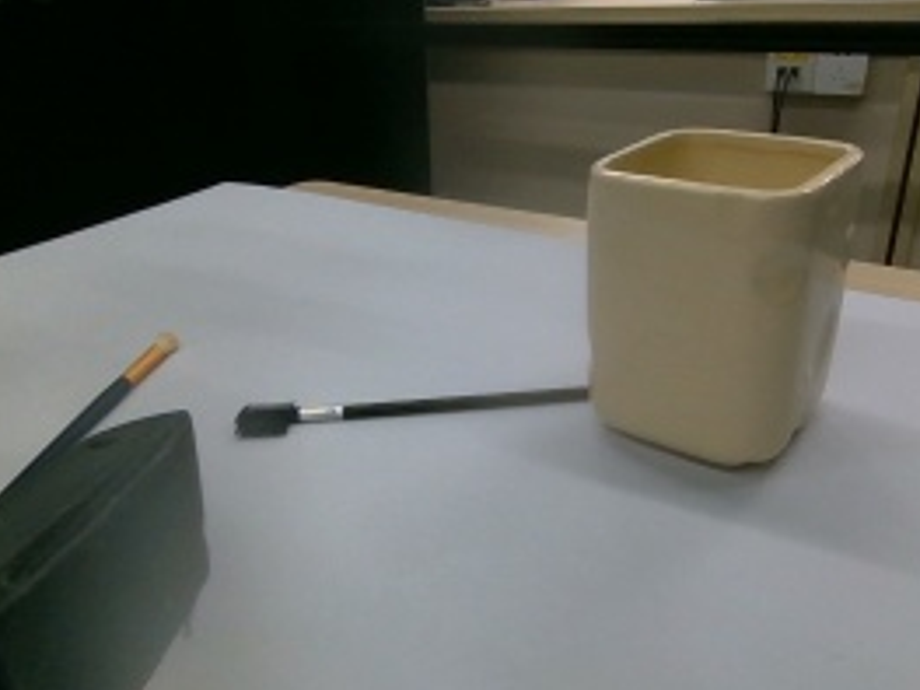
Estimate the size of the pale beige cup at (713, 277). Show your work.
True size ≈ 13.5 cm
Edge pixels: (695, 458), (728, 130)
Apparent size = √((728 − 695)² + (458 − 130)²) = 330 px
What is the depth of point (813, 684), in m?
0.210
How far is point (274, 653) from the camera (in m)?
0.232
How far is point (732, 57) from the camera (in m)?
1.421
